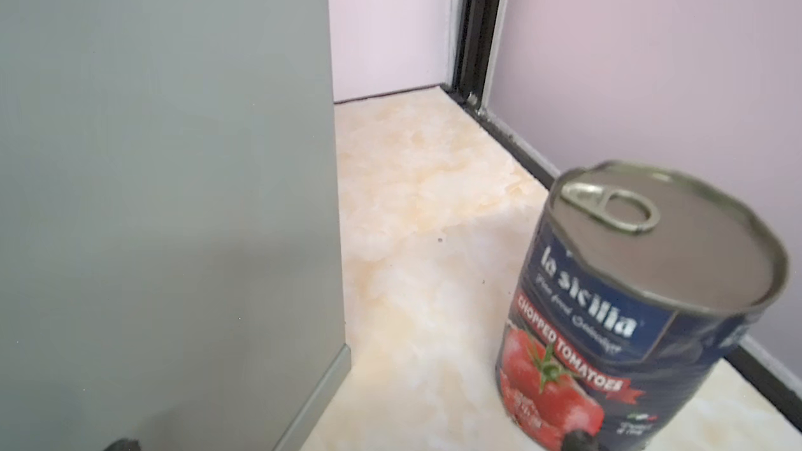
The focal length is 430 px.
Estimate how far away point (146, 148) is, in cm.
8.7
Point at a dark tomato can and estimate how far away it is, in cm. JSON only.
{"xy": [609, 339], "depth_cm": 14.6}
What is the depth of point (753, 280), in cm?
13.8
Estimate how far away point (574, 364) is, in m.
0.163
